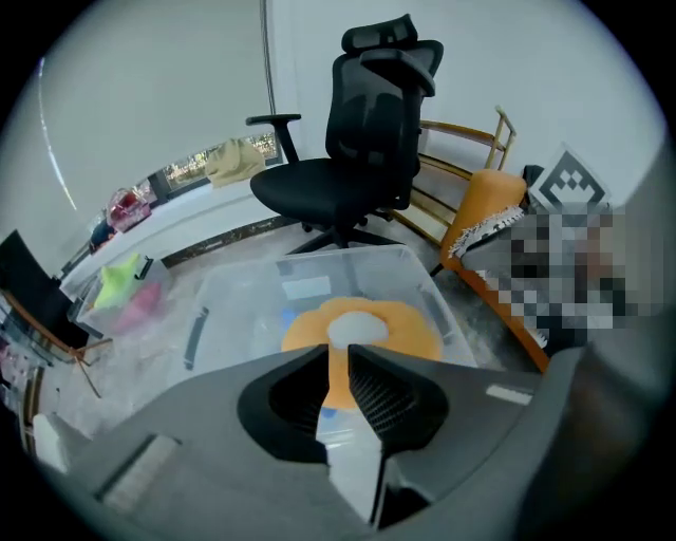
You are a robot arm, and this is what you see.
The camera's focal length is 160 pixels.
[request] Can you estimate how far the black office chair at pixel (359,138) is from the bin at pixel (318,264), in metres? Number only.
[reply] 0.561
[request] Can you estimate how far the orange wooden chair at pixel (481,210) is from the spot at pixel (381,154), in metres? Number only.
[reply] 0.415
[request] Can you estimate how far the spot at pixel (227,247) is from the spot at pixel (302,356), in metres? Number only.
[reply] 1.116
